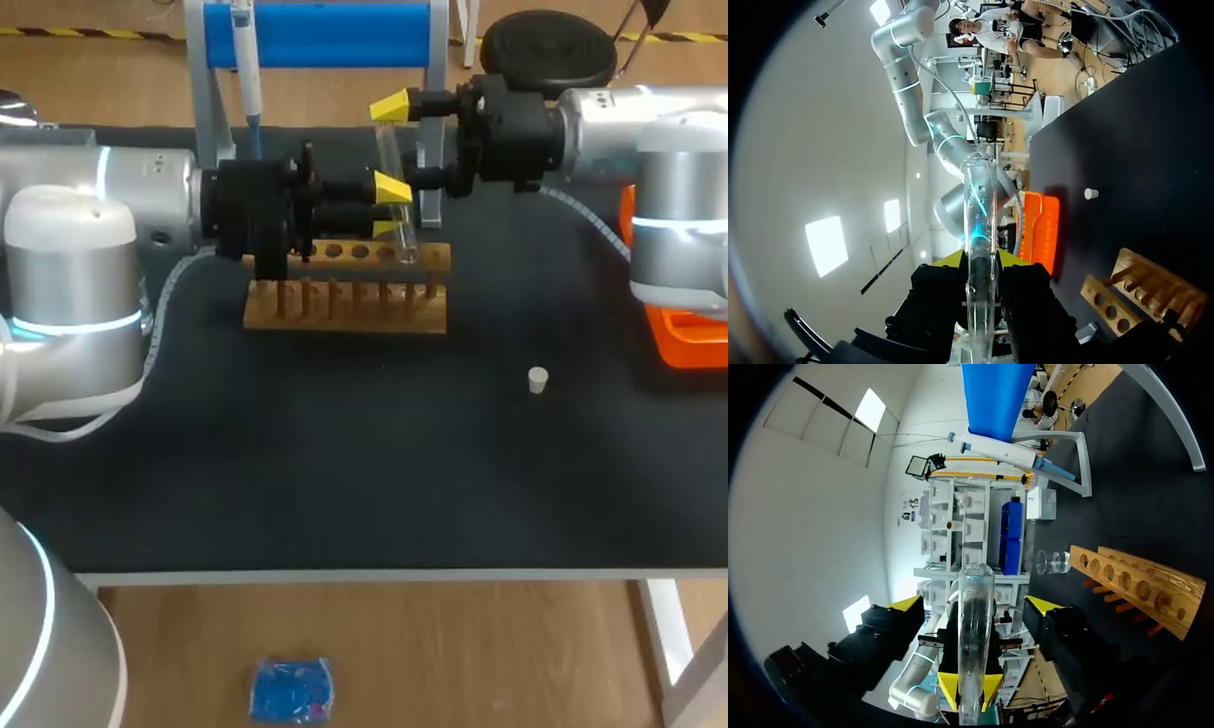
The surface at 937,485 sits 1.79 m from the camera.
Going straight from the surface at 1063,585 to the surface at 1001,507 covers 2.02 m.
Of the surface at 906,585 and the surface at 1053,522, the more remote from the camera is the surface at 906,585.
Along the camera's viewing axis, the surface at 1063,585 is 0.39 m out.
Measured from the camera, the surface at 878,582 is 2.27 m away.
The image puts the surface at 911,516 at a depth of 2.37 m.
